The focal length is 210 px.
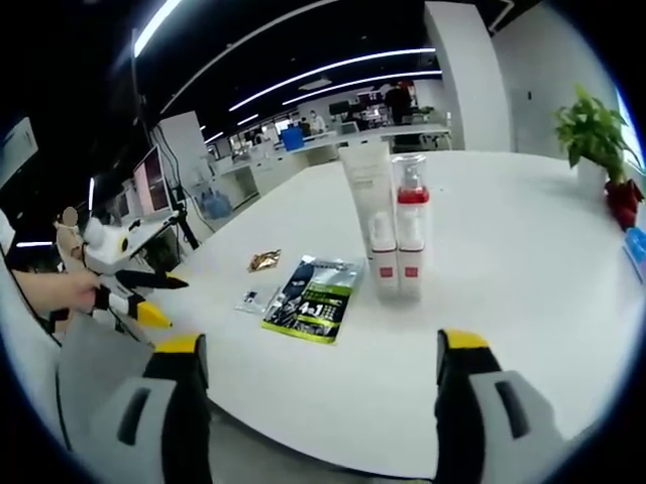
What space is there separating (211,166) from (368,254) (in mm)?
4015

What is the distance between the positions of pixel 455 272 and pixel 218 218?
376.6 centimetres

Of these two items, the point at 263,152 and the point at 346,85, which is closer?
the point at 263,152

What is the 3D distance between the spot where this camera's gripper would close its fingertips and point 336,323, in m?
0.13

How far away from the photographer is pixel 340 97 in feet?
15.13

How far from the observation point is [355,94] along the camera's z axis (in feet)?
14.56

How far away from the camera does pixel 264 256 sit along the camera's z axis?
443 millimetres

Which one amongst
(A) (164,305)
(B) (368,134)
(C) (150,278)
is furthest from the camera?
(B) (368,134)

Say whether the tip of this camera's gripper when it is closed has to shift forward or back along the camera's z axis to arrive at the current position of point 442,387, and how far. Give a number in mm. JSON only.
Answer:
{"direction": "back", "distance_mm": 67}

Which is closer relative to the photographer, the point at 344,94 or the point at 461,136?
the point at 461,136

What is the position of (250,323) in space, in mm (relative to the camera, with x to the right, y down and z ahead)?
(-104, 123, 286)

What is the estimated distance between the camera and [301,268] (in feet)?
1.20

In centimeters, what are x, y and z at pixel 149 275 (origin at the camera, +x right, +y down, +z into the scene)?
(-28.0, 5.7, 26.0)

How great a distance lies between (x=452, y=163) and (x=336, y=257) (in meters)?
0.68

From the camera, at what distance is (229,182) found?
3.50 m

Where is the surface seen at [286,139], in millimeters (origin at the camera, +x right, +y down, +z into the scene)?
(-500, -1454, 2770)

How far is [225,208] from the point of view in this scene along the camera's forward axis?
336.1 centimetres

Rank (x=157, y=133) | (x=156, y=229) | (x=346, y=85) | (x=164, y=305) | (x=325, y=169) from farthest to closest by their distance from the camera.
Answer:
(x=346, y=85)
(x=157, y=133)
(x=325, y=169)
(x=156, y=229)
(x=164, y=305)

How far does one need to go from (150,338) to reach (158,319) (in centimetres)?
19.8

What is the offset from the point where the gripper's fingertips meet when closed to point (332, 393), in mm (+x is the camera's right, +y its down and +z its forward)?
(0, 98, 43)

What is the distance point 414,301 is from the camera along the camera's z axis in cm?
24.2

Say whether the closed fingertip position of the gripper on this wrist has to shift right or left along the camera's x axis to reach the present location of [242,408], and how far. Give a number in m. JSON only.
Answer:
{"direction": "left", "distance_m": 0.098}

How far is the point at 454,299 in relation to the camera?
221mm

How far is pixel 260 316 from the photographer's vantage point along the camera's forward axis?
0.29 metres

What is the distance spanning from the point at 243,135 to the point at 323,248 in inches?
229.73

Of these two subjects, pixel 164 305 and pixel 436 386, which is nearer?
pixel 436 386

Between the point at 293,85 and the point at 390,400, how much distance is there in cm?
578.5
